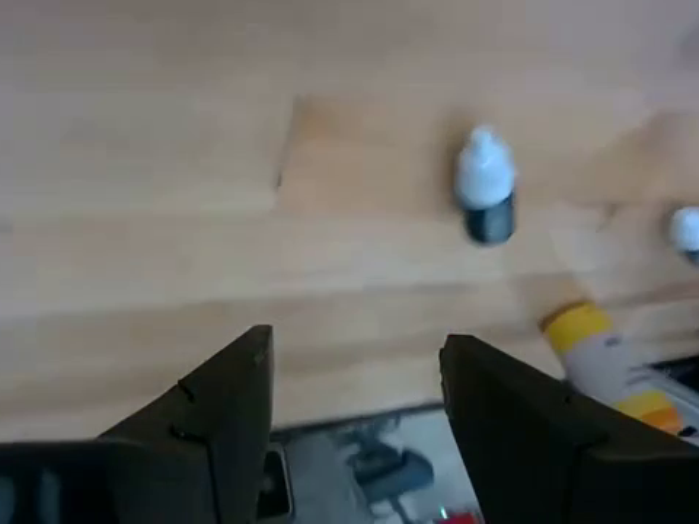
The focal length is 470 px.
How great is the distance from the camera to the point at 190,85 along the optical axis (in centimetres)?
11.7

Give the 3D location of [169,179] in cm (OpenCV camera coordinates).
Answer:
(-5.3, -2.4, 13.6)

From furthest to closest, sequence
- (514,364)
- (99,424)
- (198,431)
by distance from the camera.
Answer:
(99,424) > (514,364) > (198,431)

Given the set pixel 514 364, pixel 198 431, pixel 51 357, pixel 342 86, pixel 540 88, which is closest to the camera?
pixel 198 431

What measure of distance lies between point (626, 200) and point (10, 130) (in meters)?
0.228

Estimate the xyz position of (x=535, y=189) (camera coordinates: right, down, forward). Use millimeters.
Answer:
(72, -28, 189)

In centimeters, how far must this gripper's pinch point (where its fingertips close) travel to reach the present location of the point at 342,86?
7.2

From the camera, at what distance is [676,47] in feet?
0.507

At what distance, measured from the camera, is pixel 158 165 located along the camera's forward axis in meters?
0.132

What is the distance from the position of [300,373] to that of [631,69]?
0.192 meters

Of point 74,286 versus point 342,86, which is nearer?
point 342,86

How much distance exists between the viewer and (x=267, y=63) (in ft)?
0.391

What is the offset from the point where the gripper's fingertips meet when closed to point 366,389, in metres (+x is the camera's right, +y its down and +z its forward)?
(0.007, 0.058, 0.180)

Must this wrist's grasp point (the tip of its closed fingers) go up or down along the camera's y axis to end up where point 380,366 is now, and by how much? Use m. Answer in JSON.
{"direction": "down", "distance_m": 0.039}

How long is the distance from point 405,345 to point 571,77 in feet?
0.505

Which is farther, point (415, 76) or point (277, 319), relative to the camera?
point (277, 319)

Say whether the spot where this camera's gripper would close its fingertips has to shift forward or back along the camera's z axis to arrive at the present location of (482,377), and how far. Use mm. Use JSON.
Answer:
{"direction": "back", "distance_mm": 23}

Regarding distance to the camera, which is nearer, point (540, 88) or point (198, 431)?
point (198, 431)

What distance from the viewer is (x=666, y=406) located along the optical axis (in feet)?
0.783

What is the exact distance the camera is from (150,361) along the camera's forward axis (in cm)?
20.4

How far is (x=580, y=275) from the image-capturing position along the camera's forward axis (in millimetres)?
254

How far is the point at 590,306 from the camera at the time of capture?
275 millimetres

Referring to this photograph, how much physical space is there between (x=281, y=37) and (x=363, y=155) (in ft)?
0.153

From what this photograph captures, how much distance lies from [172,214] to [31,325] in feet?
0.243

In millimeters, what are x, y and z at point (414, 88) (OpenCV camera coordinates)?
(18, -50, 138)

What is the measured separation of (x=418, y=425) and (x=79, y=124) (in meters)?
0.317

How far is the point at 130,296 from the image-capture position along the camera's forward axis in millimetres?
169
